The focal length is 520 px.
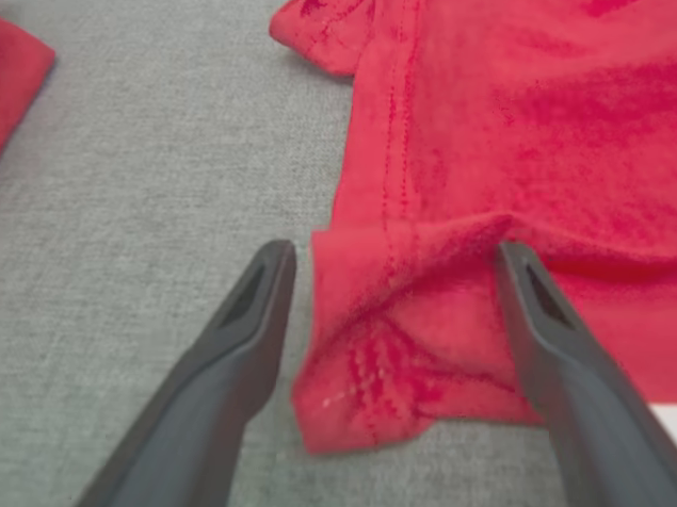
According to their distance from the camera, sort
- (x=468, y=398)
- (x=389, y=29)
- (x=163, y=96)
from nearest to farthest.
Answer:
(x=468, y=398) → (x=389, y=29) → (x=163, y=96)

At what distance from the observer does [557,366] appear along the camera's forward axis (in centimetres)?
7.3

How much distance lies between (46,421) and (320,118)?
0.103 meters

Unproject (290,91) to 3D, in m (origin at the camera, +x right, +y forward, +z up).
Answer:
(-0.016, 0.173, 0.054)

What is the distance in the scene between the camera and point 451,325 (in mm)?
105

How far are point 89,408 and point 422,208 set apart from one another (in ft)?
0.273

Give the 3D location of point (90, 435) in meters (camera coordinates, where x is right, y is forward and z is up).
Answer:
(-0.050, 0.114, -0.036)

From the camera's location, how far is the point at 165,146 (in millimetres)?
166

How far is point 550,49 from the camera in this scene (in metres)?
0.128

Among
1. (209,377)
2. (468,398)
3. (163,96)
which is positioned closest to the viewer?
(209,377)

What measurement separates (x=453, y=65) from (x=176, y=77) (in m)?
0.103

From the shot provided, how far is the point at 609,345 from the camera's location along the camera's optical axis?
3.76 inches

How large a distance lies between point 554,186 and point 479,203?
0.018 meters

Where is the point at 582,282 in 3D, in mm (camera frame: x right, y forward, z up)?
(52, 106, -6)

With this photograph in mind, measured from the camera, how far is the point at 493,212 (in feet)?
0.349

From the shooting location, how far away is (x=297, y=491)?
99mm

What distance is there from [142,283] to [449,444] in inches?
3.23

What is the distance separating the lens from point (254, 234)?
0.448 ft

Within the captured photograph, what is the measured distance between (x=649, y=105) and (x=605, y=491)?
92 millimetres

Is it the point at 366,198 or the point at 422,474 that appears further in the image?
the point at 366,198

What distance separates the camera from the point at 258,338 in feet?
0.271

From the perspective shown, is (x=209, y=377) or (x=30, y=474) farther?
(x=30, y=474)

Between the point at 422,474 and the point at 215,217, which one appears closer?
the point at 422,474
